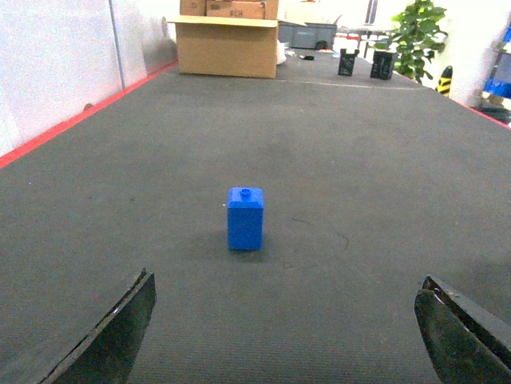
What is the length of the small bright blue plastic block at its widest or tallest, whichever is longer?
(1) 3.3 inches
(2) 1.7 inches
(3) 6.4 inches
1
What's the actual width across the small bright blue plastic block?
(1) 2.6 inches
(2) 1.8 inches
2
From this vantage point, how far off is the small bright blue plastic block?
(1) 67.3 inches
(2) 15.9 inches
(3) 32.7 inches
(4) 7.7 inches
2
